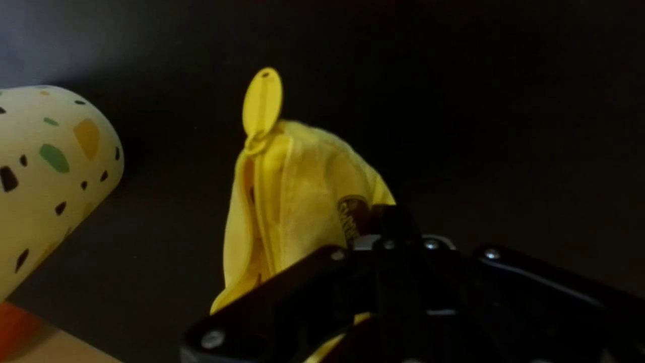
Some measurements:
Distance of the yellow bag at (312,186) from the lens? ~13.4 centimeters
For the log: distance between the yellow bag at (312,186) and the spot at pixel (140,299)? ~16.6 centimeters
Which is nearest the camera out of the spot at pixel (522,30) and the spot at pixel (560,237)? the spot at pixel (522,30)
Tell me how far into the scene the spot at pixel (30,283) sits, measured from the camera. ~23.7 centimeters
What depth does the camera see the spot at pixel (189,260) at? ~21.4 centimeters
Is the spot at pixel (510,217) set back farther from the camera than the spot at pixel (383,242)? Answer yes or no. yes
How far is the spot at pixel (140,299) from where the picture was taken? ~23.4 centimeters
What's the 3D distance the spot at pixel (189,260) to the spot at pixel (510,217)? ~17.5 centimeters
